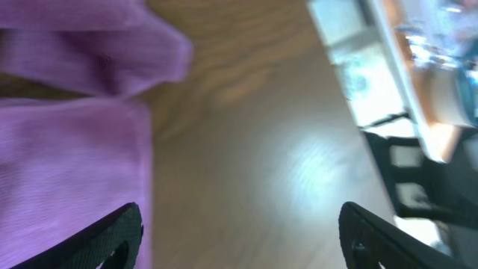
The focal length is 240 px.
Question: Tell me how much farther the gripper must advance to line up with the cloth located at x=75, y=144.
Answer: 91 mm.

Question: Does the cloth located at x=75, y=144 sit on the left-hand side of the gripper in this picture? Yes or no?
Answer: Yes.

